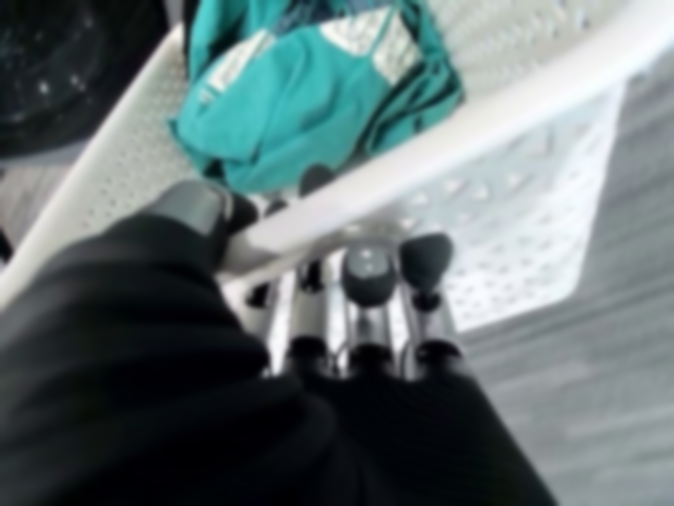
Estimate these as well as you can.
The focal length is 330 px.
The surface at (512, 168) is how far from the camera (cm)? Around 9.4 centimetres.
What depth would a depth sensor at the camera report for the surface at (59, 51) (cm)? Around 40.1 centimetres.
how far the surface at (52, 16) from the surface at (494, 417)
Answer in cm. Around 53.9 centimetres.
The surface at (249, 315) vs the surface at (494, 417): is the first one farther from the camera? Yes.
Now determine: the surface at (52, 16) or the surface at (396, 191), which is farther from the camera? The surface at (52, 16).
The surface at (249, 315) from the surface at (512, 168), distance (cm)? Around 9.7 centimetres.
